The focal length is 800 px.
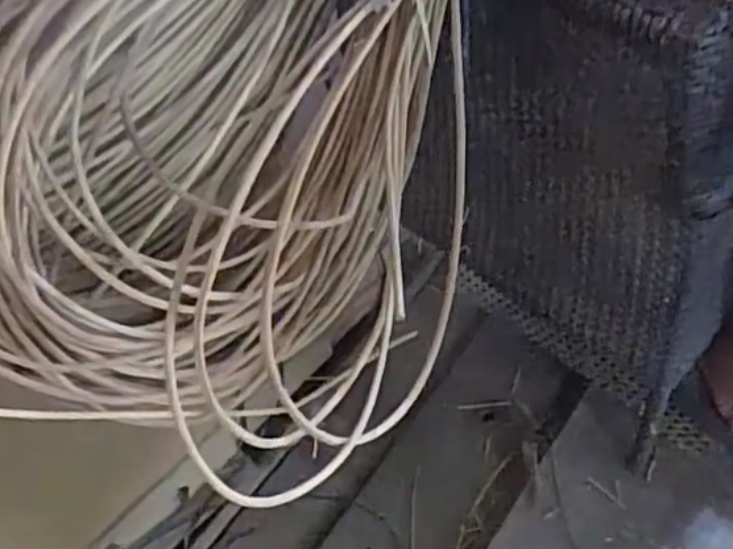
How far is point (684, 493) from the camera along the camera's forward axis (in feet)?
2.988

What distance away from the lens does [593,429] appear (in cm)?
97.9

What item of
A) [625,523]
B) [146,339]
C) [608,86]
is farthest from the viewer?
[625,523]

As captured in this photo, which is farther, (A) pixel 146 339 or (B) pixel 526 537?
(B) pixel 526 537

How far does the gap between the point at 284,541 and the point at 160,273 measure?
0.647 meters

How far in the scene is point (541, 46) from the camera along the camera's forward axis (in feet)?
1.940

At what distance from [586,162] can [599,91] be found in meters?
0.084

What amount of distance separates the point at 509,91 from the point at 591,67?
8.4 centimetres

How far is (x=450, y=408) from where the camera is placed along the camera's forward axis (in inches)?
40.34

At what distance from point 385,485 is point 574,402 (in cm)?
26.0

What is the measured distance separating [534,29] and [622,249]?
0.745 feet

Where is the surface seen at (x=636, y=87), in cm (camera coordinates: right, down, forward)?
(19.2, -13.2, 56.8)

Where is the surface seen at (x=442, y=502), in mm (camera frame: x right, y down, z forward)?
(92, 274, 950)

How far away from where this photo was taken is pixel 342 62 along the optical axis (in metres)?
0.436

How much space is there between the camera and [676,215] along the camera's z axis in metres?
0.639

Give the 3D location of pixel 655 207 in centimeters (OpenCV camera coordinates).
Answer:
(23.8, -5.5, 65.3)

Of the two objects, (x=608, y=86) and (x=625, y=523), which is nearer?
(x=608, y=86)

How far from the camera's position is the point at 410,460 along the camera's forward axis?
98.7cm

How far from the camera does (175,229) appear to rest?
491 millimetres

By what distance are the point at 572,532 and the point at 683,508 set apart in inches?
5.13

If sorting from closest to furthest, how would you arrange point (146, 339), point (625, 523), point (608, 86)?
point (146, 339)
point (608, 86)
point (625, 523)

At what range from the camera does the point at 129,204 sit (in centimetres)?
48.7
